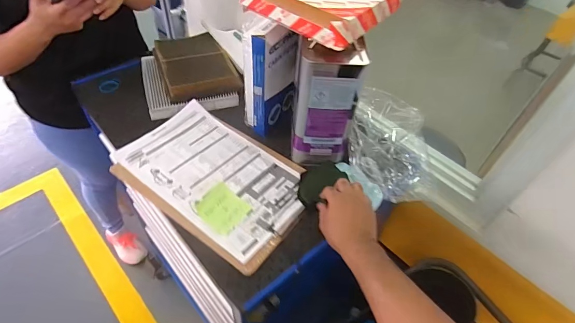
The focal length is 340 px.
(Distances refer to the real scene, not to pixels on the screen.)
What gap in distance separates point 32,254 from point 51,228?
0.428ft

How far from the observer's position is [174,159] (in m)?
0.661

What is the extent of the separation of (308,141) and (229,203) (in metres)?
0.184

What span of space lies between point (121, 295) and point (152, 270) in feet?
0.912

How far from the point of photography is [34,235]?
1.601 m

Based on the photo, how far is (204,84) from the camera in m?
0.745

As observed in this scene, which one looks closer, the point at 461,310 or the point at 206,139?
the point at 461,310

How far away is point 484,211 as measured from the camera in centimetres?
70.1

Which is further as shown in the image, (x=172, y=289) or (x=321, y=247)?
(x=172, y=289)

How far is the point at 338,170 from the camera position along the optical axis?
679 mm

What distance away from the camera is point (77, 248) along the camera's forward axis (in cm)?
163.3

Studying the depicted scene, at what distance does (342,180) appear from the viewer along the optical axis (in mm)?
586

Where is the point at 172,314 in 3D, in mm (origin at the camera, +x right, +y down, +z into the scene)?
(-474, 633, 1399)

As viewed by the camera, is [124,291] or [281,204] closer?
[281,204]

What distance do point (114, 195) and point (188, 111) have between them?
866 mm

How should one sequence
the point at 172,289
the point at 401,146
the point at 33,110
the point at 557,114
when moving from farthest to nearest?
the point at 172,289 > the point at 33,110 > the point at 401,146 > the point at 557,114

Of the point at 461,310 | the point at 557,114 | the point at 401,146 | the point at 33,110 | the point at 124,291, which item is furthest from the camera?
the point at 124,291

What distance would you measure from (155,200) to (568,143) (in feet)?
2.199

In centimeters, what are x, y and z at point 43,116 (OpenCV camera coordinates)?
(-68.1, -12.7, 94.6)

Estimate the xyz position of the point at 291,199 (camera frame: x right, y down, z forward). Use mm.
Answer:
(8, 69, 616)

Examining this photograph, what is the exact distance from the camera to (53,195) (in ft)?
5.699

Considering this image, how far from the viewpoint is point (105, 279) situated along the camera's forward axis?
1.605 meters

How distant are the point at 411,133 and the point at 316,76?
290mm
